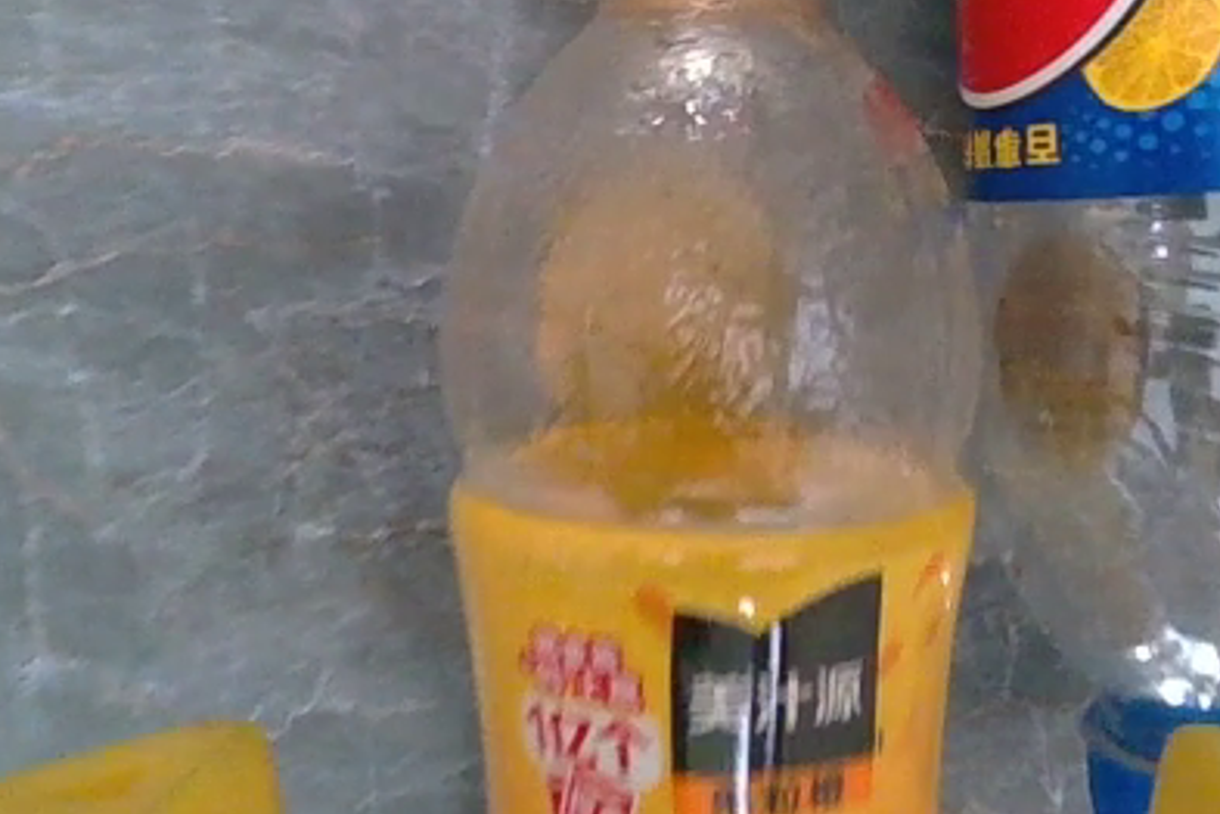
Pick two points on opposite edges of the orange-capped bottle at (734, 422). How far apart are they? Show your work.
Physical size: about 5.9 cm
Edge pixels: (451, 422), (970, 422)
Size in the image = 970 - 451 = 519 px
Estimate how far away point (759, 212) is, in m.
0.129
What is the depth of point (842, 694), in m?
0.126
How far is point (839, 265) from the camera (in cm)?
12.6
